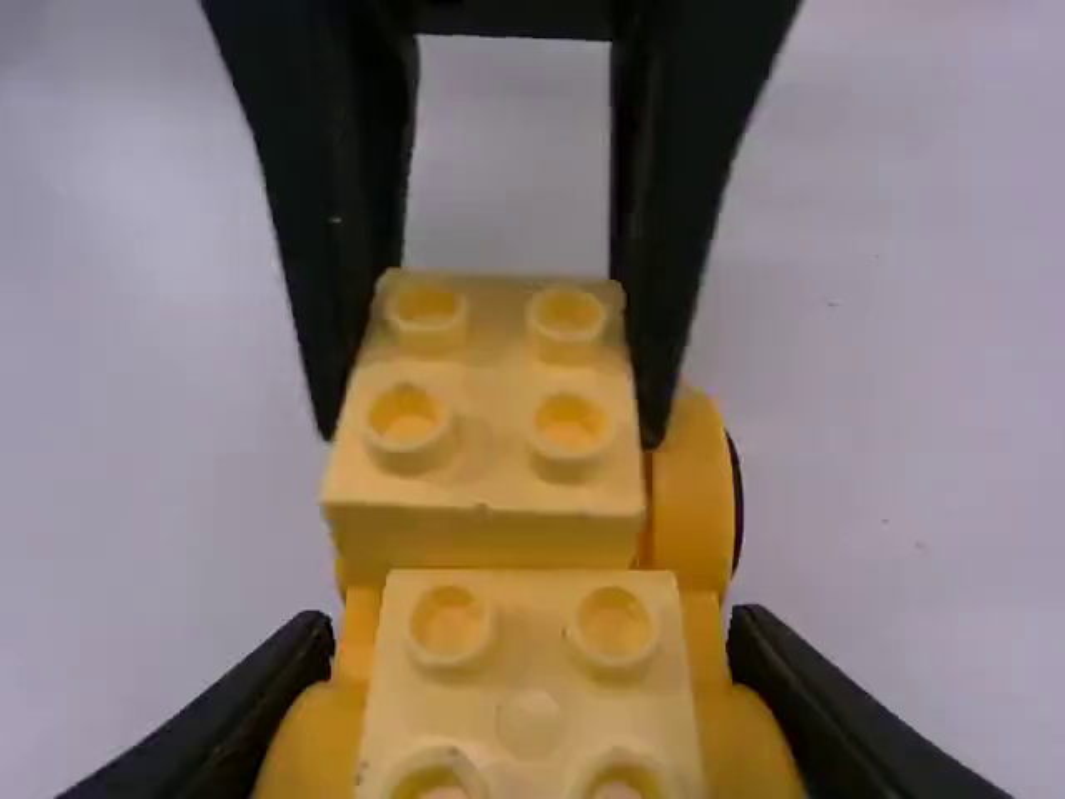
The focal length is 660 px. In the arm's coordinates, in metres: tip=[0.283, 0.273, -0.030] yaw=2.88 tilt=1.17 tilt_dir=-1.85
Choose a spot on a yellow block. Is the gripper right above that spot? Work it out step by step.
Yellow block: pixel (523, 683)
Where the gripper would land: (539, 646)
Gap right in the picture ≈ -0.003 m
Gap up in the picture ≈ -0.015 m
Picture right, in the arm's axes = (cos(yaw), sin(yaw)) = (cos(2.88), sin(2.88)) = (-0.966, 0.259)
Picture up, in the arm's axes = (-sin(yaw), cos(yaw)) = (-0.259, -0.966)
Move = gap right · picture right + gap up · picture up = -0.003 · (-0.966, 0.259) + (-0.015) · (-0.259, -0.966) = (0.007, 0.014) m
Goal = tip + move = (0.283, 0.273) + (0.007, 0.014) = (0.290, 0.287) m
Distance to move = √(0.007² + 0.014²) = 0.016 m
Lined up (within 0.02 m)? 0.016 < 0.02, so yes
